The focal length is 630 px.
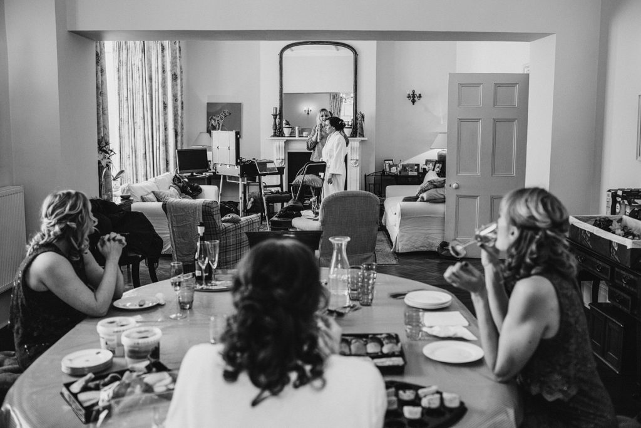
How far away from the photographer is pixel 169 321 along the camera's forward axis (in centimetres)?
233

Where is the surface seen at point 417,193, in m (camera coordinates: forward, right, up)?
(7.50, 1.16, 0.24)

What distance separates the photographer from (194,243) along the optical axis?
18.3 ft

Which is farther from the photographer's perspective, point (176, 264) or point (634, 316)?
point (634, 316)

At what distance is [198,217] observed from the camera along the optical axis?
5.40 meters

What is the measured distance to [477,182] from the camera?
6.73 metres

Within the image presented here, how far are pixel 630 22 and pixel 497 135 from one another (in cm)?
216

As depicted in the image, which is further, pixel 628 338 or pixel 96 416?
pixel 628 338

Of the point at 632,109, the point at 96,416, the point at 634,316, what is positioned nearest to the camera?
the point at 96,416

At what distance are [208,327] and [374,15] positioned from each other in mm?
3482

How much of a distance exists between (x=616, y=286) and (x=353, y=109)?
8.16m

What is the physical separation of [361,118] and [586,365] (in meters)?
9.71

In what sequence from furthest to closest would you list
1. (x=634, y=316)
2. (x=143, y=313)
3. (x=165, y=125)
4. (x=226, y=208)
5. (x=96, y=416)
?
(x=165, y=125)
(x=226, y=208)
(x=634, y=316)
(x=143, y=313)
(x=96, y=416)

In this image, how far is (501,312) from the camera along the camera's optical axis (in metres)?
1.91

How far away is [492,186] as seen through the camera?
6.71 metres

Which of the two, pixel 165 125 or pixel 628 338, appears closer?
pixel 628 338

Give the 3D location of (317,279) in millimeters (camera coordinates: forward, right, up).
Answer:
(1193, -7, -123)

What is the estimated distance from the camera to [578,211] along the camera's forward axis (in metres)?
5.23

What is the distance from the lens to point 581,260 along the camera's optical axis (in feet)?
13.6

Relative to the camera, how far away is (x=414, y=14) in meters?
5.00

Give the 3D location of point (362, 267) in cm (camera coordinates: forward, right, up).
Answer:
(254, 17, -21)

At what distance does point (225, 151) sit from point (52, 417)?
9041 mm

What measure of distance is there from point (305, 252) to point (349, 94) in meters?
10.5
